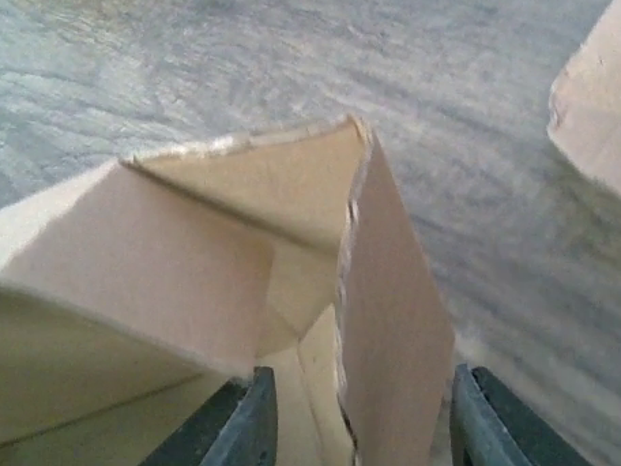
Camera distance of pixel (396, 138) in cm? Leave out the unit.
22.4
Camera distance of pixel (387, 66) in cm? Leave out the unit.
24.8
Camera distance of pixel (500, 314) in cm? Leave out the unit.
17.0
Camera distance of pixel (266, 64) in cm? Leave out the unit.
28.3
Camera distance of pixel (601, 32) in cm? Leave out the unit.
20.5
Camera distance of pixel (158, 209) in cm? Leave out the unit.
11.0
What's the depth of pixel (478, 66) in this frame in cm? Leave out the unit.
22.7
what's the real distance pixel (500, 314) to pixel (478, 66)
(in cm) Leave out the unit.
11.6
